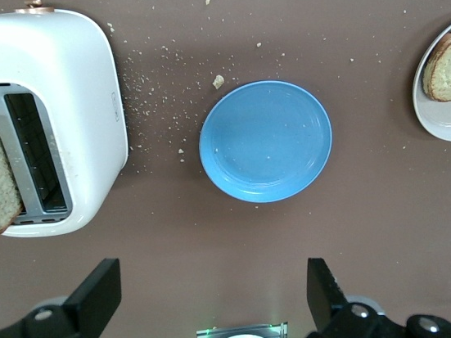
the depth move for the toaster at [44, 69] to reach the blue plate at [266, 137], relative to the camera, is farther
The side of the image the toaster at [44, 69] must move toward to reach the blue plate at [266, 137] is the right.
